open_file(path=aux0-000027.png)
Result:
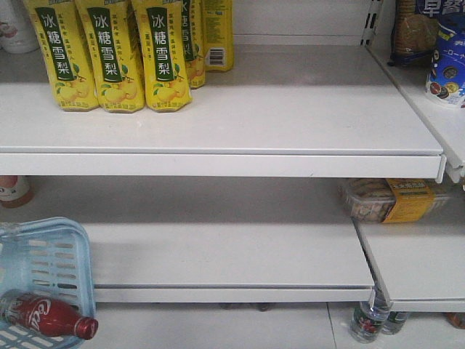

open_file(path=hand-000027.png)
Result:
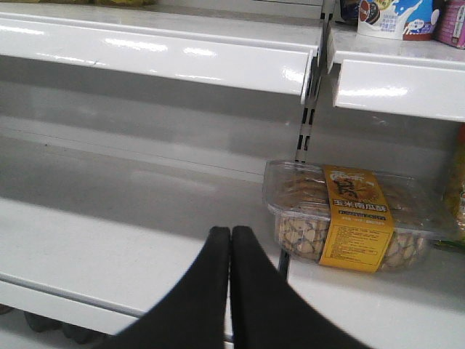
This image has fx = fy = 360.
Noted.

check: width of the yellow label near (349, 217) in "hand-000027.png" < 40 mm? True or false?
False
